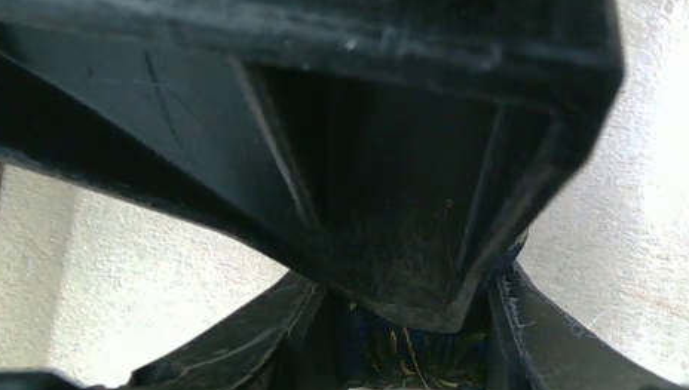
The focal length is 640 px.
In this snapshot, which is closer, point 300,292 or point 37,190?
point 300,292

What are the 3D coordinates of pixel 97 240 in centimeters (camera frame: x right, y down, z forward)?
(-5.9, 1.1, 16.8)

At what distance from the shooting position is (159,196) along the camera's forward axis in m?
0.079

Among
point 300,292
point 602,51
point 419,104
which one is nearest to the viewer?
point 602,51

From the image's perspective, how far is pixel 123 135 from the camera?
0.078 metres

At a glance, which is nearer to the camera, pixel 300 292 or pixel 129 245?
pixel 300 292

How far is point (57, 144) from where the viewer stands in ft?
0.248

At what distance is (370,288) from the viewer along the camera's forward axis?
94 millimetres

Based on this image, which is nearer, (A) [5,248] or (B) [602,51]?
(B) [602,51]

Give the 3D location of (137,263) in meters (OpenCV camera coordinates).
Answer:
(-0.049, 0.016, 0.167)

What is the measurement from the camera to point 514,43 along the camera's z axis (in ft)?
0.140

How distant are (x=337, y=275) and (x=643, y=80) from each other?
99 mm

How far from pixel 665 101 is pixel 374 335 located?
0.090 metres

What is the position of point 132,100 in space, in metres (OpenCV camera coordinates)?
(-0.023, -0.011, 0.075)

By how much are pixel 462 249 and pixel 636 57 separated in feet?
0.311

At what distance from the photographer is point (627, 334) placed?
150 millimetres

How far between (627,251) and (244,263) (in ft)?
0.306

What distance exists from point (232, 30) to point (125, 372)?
14.1 centimetres

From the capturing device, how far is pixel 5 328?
0.173 metres

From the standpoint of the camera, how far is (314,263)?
0.090 metres

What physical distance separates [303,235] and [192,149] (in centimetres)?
1.8

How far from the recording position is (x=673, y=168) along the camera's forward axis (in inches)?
5.75

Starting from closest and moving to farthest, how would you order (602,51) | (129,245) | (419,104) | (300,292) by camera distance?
(602,51) < (419,104) < (300,292) < (129,245)
